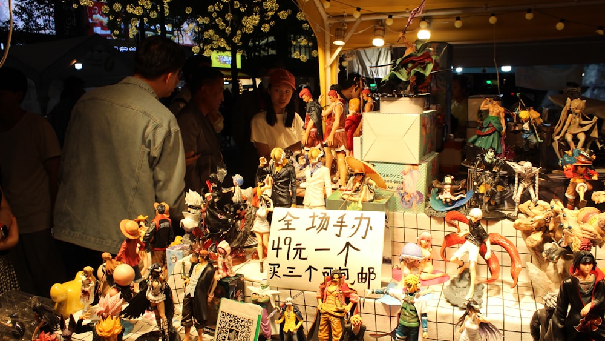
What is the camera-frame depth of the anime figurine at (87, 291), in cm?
275.8
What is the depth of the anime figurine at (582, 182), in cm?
295.5
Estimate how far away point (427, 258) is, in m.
2.514
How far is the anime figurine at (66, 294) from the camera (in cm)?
270.3
